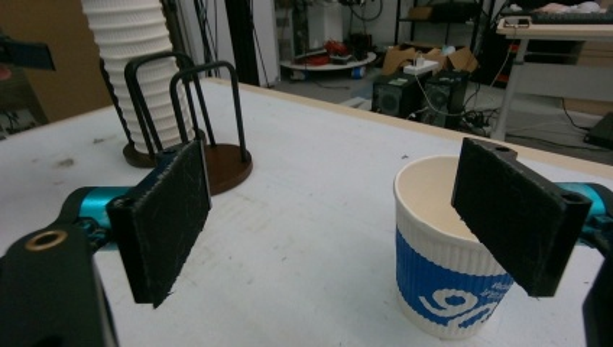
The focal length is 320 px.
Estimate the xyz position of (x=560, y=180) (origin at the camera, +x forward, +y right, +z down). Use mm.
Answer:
(322, 262, 7)

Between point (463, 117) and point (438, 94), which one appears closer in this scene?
point (438, 94)

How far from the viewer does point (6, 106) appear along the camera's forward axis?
191.6 centimetres

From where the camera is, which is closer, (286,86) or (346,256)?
(346,256)

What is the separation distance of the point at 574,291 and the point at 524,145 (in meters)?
1.778

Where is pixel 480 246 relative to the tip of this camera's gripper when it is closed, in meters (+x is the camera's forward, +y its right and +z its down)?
(0.025, 0.068, 0.026)

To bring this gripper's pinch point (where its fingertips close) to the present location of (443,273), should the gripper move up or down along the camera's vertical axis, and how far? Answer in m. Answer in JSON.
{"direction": "down", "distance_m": 0.044}

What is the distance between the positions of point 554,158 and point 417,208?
26.7cm

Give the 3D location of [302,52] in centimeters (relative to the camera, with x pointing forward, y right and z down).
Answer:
(312.2, -3.8, -119.4)

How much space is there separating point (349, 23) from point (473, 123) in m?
2.174

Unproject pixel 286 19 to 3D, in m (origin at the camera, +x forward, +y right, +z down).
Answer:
(2.957, -0.186, -1.448)

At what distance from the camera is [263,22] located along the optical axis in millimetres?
2231

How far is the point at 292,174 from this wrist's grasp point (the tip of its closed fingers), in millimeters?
249

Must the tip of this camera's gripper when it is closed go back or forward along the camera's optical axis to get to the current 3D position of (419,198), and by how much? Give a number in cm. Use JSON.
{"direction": "forward", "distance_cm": 9.1}

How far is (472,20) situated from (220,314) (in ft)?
10.202

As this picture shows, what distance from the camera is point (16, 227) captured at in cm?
30.6

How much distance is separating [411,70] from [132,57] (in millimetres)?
1618

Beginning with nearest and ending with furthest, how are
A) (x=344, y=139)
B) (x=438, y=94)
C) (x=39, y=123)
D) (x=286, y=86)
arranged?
1. (x=344, y=139)
2. (x=438, y=94)
3. (x=39, y=123)
4. (x=286, y=86)

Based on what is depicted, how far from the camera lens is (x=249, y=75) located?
4.905 ft

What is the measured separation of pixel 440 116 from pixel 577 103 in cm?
108.8

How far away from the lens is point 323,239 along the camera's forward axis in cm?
26.9

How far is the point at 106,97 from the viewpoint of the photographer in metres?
1.722

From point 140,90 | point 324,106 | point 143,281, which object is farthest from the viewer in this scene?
point 324,106

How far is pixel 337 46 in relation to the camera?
2911 millimetres

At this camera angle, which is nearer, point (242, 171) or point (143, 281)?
point (143, 281)

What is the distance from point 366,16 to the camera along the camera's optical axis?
3.356 metres

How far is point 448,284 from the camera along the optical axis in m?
0.160
